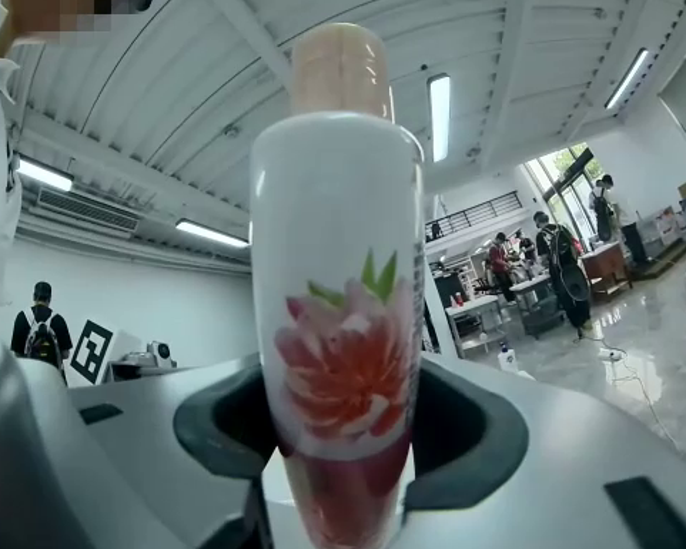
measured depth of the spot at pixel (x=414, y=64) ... 4 feet.
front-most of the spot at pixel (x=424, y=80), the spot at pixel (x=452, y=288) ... The spot at pixel (x=424, y=80).
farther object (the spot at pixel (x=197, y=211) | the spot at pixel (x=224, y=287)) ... The spot at pixel (x=224, y=287).
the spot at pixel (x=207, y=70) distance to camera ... 3 feet.
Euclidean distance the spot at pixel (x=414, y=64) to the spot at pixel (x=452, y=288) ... 10 feet.
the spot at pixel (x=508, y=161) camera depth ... 9 feet.
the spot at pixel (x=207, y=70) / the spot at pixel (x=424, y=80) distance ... 6 feet.
